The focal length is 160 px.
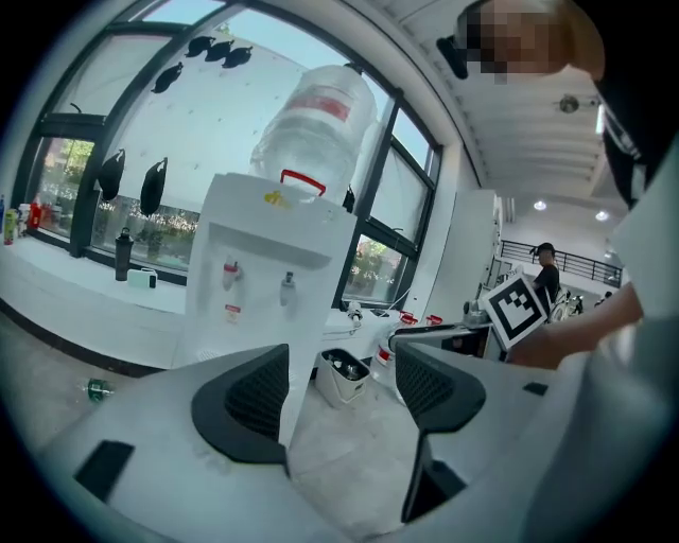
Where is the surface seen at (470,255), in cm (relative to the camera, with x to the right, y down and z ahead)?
(116.2, -12.5, 124.5)

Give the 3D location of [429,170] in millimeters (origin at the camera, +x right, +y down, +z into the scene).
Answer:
(1056, -1221, 1664)

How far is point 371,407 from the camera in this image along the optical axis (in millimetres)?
721

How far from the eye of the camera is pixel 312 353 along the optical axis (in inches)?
13.00

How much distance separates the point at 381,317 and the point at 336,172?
1.153 meters

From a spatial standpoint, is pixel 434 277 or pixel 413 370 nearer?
pixel 413 370

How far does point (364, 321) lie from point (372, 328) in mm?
75

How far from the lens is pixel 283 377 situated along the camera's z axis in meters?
0.077

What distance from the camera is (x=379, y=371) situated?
0.965m

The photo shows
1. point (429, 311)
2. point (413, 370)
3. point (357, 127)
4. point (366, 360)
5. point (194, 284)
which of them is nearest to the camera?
point (413, 370)

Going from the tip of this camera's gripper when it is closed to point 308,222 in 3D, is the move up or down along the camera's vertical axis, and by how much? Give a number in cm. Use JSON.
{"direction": "up", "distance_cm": 13.8}

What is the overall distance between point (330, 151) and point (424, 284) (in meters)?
1.546

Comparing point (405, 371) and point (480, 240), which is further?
point (480, 240)

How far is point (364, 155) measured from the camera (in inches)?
42.94

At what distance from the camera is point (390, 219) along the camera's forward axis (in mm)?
1361

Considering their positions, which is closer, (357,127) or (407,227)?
(357,127)

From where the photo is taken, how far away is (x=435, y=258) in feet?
4.930

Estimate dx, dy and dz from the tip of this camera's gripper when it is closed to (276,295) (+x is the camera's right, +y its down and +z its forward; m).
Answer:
(-0.149, 0.003, 0.209)

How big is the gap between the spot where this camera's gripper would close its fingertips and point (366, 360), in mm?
1166

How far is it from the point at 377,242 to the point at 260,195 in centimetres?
121.8

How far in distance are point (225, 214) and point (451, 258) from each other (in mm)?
1697

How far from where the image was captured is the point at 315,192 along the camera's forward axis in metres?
0.339

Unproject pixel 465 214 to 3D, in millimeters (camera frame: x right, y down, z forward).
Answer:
(1212, -539, 1333)

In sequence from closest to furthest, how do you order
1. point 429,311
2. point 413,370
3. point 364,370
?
point 413,370, point 364,370, point 429,311

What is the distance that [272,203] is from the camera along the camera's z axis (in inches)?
10.18

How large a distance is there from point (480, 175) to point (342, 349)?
122.04 inches

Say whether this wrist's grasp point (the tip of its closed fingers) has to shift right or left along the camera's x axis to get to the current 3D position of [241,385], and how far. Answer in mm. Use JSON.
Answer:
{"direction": "left", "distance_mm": 47}
